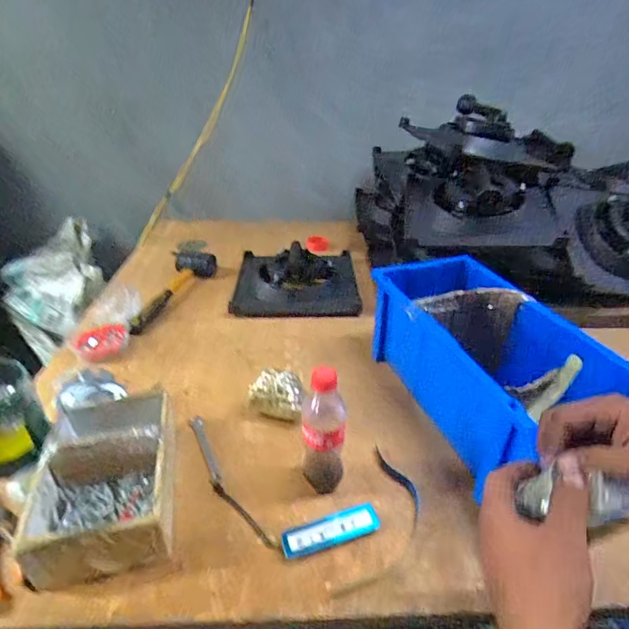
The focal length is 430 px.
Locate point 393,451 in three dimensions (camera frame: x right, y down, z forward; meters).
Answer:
(0.117, 0.201, 0.625)

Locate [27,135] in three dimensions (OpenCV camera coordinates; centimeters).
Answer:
(-78.1, -48.7, 115.7)

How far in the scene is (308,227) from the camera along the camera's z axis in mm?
1277

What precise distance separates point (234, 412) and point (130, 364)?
237mm

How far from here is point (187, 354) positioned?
821 mm

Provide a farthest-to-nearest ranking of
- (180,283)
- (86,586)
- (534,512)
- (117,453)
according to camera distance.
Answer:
(180,283) → (117,453) → (86,586) → (534,512)

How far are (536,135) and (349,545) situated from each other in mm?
1164

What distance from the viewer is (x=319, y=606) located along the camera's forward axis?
1.492ft

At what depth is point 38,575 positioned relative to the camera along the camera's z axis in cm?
45.2

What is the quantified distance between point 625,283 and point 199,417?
0.901 m

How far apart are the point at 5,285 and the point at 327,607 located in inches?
51.23

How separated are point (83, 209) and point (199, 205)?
0.356m

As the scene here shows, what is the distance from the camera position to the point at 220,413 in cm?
68.7

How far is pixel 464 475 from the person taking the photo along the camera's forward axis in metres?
0.595

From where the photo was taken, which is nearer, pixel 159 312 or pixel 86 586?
pixel 86 586

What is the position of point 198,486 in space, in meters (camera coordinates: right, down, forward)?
(-0.155, 0.230, 0.569)

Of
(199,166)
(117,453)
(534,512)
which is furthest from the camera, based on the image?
(199,166)

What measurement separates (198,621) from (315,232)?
1.022 m

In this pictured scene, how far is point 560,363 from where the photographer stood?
0.628m

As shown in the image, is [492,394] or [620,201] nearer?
[492,394]

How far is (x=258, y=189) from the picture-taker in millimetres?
1370

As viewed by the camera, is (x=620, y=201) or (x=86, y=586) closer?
(x=86, y=586)

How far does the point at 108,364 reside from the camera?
0.770 metres
